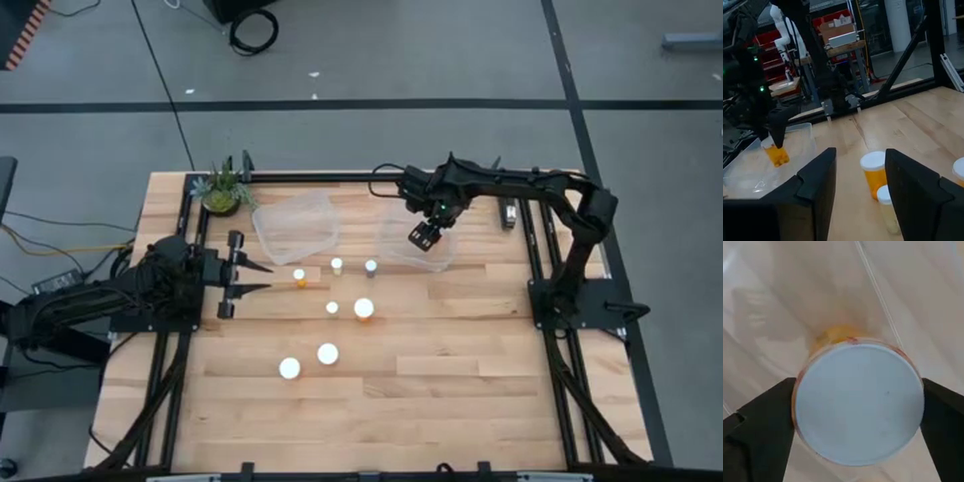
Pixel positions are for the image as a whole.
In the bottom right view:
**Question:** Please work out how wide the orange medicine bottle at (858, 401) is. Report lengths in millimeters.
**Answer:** 45 millimeters.

